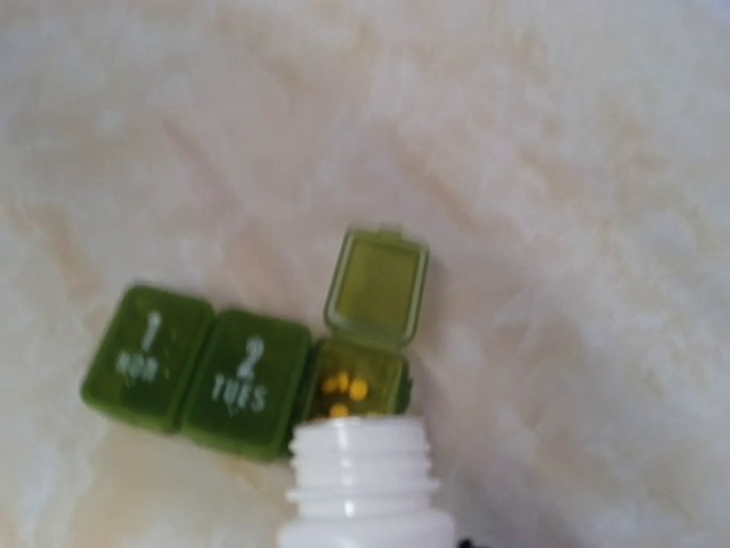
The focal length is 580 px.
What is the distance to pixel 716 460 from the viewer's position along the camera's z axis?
0.184 metres

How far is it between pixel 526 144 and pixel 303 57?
0.115 meters

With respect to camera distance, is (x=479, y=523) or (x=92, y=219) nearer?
(x=479, y=523)

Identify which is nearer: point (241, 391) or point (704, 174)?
point (241, 391)

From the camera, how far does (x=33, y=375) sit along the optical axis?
17.2 centimetres

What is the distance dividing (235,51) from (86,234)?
124 millimetres

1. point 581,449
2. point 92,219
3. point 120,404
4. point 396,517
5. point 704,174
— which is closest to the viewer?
point 396,517

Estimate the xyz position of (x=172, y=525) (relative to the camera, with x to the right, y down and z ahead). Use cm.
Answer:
(-5.3, 7.1, 15.3)

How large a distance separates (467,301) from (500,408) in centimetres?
4.1

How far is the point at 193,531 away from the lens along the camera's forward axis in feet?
0.503

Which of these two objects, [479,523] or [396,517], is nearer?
[396,517]

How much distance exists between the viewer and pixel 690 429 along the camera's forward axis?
0.189 metres

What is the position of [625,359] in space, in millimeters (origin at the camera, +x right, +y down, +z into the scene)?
(99, 31, 203)

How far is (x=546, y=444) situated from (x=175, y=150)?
0.181 metres

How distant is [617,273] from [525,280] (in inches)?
1.68

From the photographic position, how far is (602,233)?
0.236 meters

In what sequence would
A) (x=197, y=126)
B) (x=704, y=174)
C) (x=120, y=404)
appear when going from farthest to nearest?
(x=704, y=174)
(x=197, y=126)
(x=120, y=404)

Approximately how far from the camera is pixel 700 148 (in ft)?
0.924

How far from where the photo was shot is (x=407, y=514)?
8.5 cm

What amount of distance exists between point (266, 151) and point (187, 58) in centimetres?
7.5

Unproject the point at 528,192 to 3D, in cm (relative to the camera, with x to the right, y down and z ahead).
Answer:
(7.3, -3.5, 24.4)

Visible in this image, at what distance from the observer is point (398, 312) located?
0.589 ft

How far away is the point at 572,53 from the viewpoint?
12.30 inches
